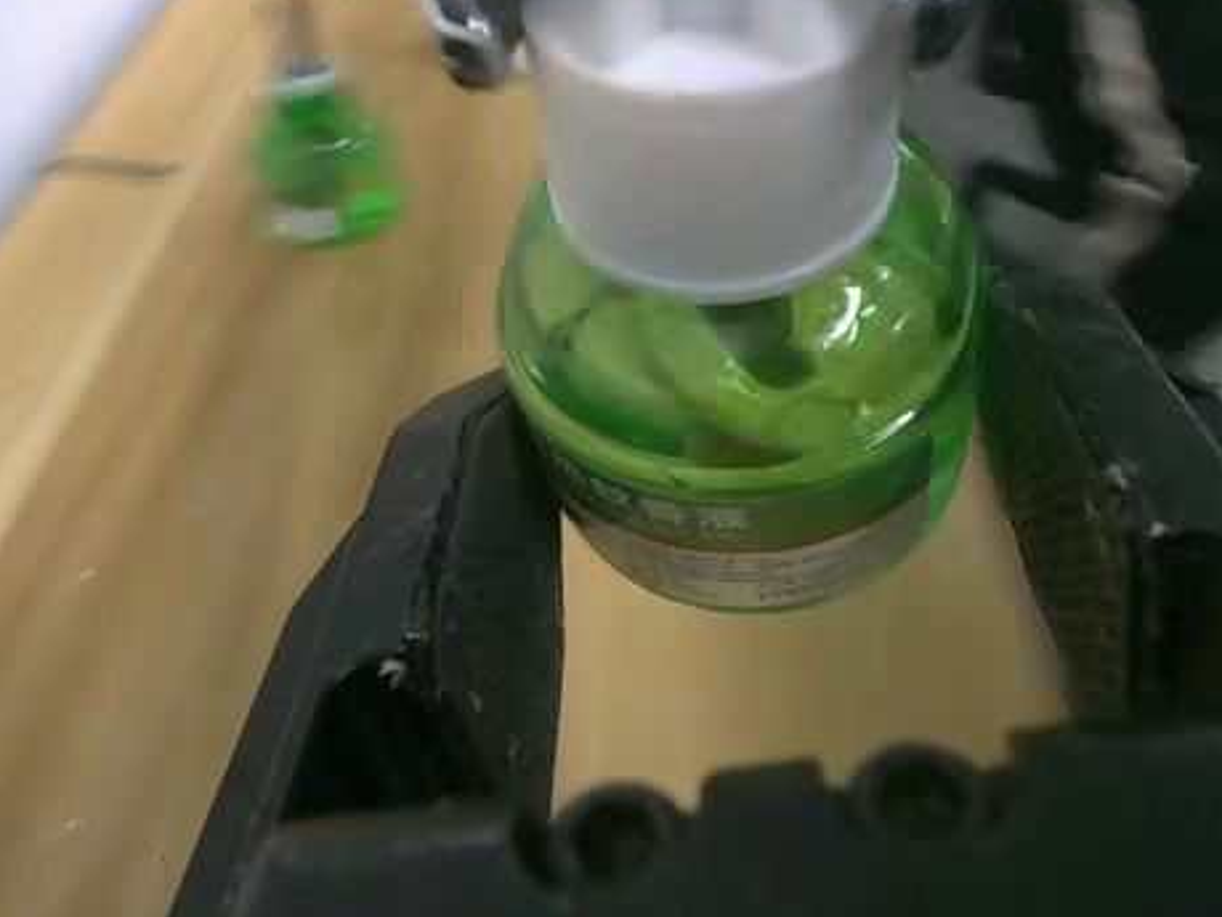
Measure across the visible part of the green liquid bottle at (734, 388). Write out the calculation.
Real size ≈ 3.6 cm
Opposite edges: (525, 413), (977, 361)
Apparent size = sqrt((977 - 525)^2 + (413 - 361)^2) = 455 px
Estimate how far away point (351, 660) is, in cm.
6.3
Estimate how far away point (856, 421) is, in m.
0.077
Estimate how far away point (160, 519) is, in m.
0.232
